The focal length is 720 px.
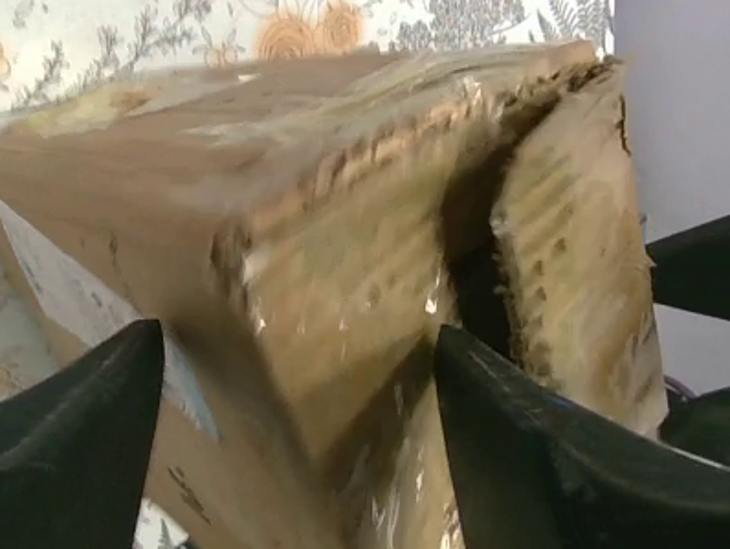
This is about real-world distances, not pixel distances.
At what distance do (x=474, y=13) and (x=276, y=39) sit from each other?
0.174 m

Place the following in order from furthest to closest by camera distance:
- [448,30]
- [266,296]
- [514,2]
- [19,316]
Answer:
[514,2]
[448,30]
[19,316]
[266,296]

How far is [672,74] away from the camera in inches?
25.94

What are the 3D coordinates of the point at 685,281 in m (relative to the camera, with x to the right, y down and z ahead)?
(0.084, 0.002, 0.195)

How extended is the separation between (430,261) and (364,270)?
1.8 cm

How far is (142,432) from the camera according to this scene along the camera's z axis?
126 millimetres

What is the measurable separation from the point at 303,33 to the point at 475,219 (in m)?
0.266

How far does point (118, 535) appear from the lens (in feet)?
0.360

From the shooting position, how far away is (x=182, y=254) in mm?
115

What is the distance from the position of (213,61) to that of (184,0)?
3.1 centimetres

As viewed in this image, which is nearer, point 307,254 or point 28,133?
point 307,254

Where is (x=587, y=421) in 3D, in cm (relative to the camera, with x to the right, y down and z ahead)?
(2.9, 1.9, 9.7)

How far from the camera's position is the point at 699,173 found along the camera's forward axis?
2.246 ft

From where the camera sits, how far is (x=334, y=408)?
0.123 meters

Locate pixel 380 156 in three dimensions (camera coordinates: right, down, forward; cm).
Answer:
(0.2, -1.9, 11.8)

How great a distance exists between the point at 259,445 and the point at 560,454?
66 millimetres

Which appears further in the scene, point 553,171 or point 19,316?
point 19,316

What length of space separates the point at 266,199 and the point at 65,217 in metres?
0.081

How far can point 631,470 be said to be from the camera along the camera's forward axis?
0.079 metres

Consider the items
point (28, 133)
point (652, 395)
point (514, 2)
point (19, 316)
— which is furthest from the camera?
point (514, 2)

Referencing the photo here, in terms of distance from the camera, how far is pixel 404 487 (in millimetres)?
140

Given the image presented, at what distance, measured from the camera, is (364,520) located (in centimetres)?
13.3

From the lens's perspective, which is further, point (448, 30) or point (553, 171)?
point (448, 30)
